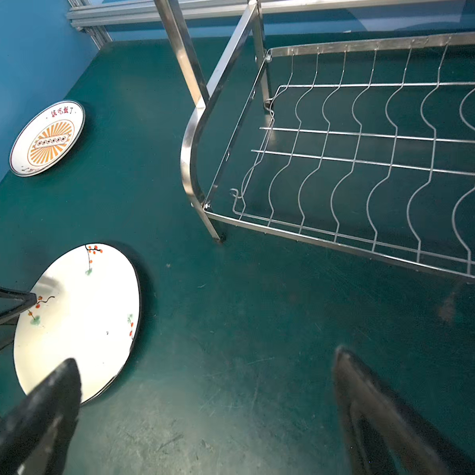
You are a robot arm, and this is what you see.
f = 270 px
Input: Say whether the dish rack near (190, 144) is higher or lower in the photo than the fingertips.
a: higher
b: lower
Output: a
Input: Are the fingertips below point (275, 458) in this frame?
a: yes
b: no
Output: b
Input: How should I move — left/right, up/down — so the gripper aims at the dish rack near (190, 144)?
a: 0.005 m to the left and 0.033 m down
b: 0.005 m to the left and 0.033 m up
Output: b
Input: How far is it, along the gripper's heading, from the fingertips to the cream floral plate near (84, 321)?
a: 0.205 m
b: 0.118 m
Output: a
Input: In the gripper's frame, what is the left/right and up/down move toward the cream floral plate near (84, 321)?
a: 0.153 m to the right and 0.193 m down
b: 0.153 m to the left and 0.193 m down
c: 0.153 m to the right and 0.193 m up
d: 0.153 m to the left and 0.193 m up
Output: b
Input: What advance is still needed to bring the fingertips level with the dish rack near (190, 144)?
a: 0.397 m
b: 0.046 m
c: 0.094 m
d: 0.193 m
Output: d
